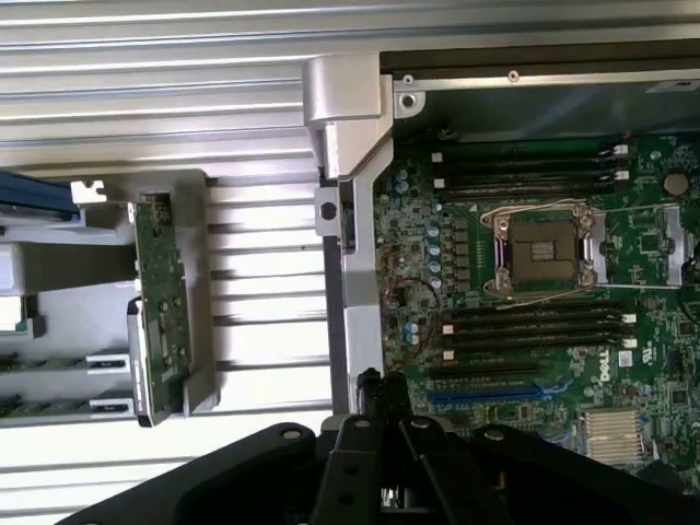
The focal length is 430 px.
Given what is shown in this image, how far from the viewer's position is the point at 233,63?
1.186 feet

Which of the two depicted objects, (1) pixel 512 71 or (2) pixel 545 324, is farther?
(2) pixel 545 324

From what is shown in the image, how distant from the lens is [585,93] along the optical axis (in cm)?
23.0

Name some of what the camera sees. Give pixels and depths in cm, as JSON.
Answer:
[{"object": "ram", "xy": [48, 407], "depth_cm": 36.1}]

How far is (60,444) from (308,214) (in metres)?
0.294

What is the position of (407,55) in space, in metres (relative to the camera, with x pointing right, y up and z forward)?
(0.027, 0.099, 0.200)

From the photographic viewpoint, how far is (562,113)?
0.281 metres

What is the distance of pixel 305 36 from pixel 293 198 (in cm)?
13.7

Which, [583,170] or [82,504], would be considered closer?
[583,170]

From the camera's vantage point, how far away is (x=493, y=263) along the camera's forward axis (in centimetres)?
35.2

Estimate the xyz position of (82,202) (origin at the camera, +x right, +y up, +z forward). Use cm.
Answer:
(-15.3, 3.7, 24.4)

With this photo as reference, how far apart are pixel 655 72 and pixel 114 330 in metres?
0.409

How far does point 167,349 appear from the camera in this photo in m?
0.318

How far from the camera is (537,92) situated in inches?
8.68

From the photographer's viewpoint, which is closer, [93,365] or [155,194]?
[155,194]

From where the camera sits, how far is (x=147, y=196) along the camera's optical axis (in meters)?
0.314

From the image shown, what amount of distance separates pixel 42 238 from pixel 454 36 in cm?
38.6

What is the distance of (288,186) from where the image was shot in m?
0.365
